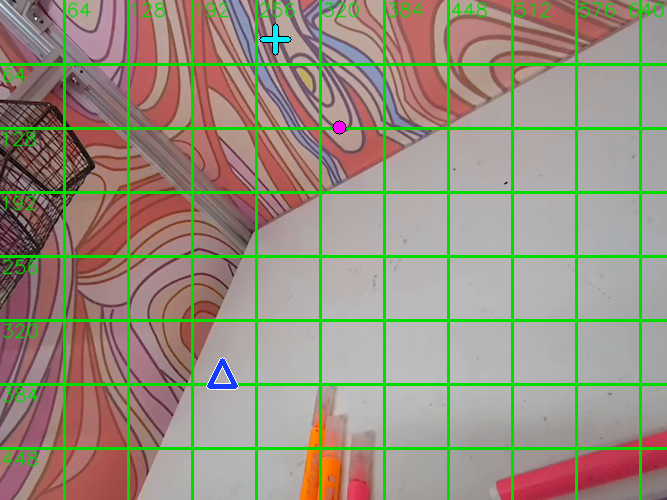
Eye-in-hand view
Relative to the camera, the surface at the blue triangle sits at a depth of 60.5cm.
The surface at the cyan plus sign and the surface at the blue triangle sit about 40.0cm from each other.
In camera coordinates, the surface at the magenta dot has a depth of 70.3cm.
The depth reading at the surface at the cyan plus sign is 64.5cm.
